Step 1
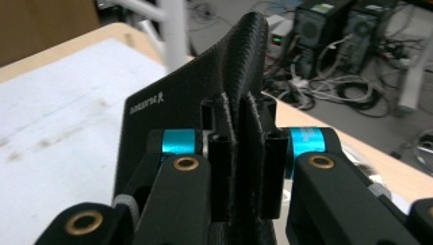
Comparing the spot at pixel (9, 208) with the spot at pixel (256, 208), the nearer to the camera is the spot at pixel (256, 208).
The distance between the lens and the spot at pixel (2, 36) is one hundred sixty-eight centimetres.
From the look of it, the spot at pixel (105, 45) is fifty-eight centimetres from the camera.
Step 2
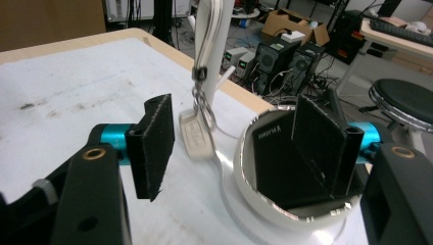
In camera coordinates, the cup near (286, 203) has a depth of twenty-two centimetres.
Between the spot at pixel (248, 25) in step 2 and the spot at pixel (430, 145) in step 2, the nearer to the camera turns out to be the spot at pixel (430, 145) in step 2.
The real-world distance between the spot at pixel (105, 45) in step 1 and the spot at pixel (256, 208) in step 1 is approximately fifty-six centimetres.
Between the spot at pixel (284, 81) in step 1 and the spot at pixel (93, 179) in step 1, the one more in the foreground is the spot at pixel (93, 179) in step 1.
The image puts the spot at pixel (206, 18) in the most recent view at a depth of twenty-four centimetres.
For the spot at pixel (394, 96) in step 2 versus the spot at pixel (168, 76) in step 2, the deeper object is the spot at pixel (394, 96) in step 2.
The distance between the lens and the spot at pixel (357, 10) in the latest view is two hundred forty-two centimetres.
